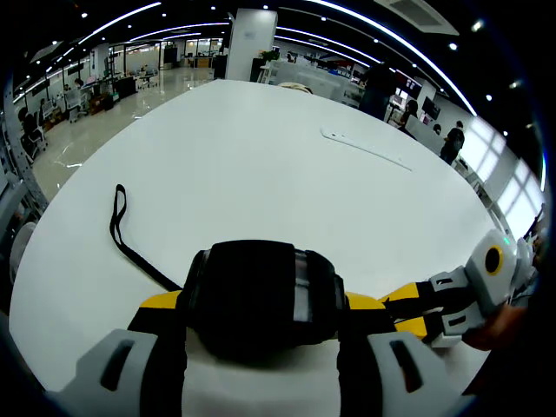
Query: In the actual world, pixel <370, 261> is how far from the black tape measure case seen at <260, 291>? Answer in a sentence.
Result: The straight-line distance between pixel <370, 261> and the black tape measure case seen at <260, 291> is 6.2 in.
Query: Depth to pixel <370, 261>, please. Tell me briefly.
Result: Pixel <370, 261> appears at a camera distance of 6.8 in.
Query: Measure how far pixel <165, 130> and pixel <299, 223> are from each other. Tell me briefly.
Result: The 3D distance between pixel <165, 130> and pixel <299, 223> comes to 11.7 in.
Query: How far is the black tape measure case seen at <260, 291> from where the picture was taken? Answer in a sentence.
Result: The black tape measure case seen at <260, 291> has a depth from the camera of 2.6 in.
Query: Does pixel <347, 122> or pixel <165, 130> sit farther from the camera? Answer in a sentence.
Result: Of the two, pixel <347, 122> and pixel <165, 130>, the farther is pixel <347, 122>.
